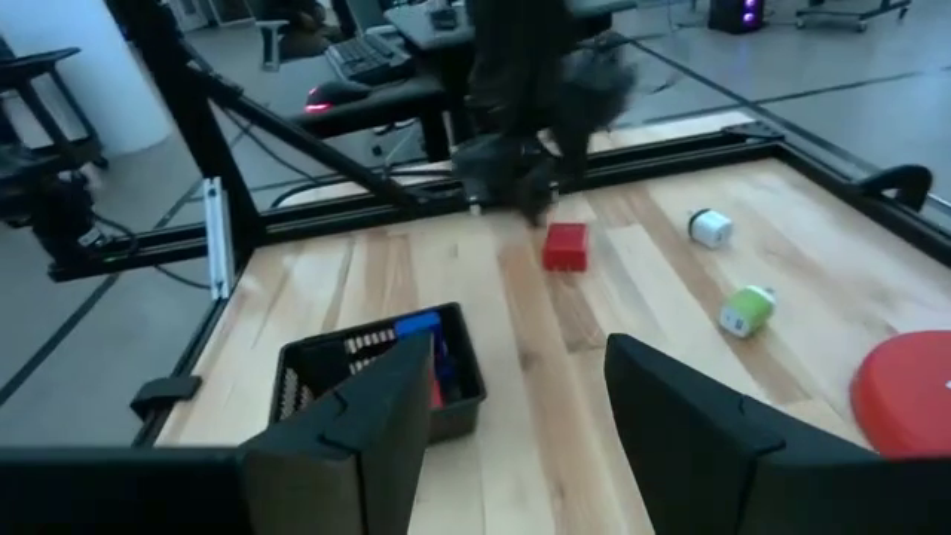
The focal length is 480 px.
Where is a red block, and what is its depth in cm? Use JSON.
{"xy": [566, 240], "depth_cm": 51.9}
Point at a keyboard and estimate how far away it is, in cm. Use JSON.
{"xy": [372, 61], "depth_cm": 106.8}
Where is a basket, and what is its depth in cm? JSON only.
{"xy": [321, 358], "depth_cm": 39.7}
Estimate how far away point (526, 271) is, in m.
0.530
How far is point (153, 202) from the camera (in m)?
3.035
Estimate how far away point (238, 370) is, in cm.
46.7
